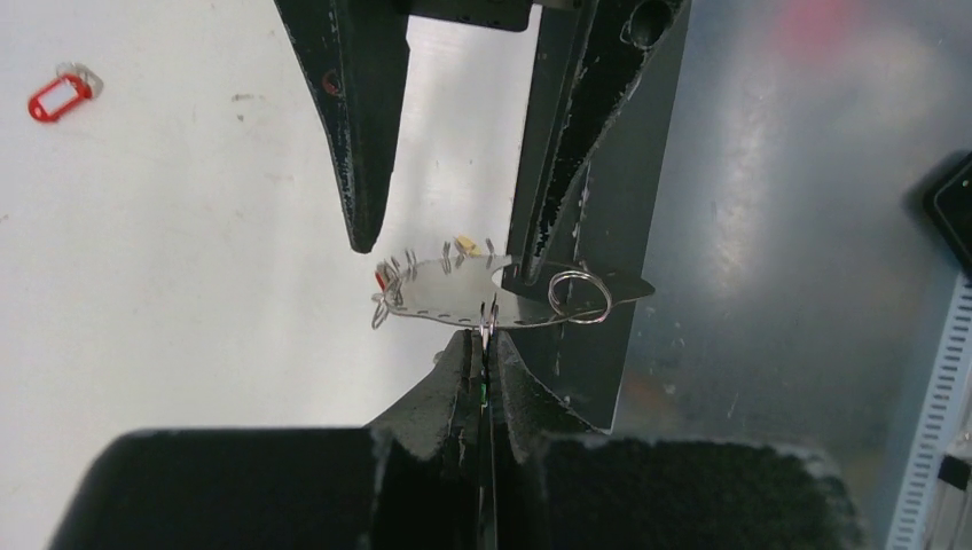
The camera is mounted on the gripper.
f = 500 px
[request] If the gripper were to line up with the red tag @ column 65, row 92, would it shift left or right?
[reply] To line up with the red tag @ column 65, row 92, the gripper must shift left.
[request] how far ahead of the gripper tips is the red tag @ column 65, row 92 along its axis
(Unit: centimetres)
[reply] The approach depth from the fingertips to the red tag @ column 65, row 92 is about 27.3 cm.
